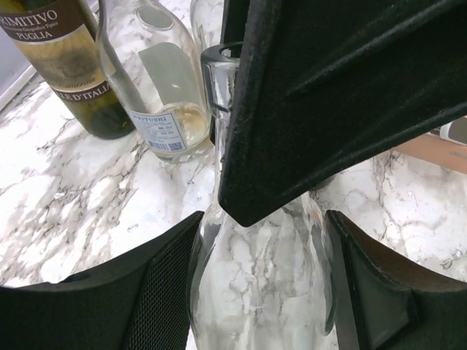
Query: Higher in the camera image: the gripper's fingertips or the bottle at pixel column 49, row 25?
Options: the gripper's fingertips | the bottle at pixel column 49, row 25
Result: the bottle at pixel column 49, row 25
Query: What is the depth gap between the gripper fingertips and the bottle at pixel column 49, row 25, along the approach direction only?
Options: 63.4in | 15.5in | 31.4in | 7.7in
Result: 7.7in
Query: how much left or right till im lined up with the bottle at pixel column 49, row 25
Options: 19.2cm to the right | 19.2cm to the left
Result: 19.2cm to the left
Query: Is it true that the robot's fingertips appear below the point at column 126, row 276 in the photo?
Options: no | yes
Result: no
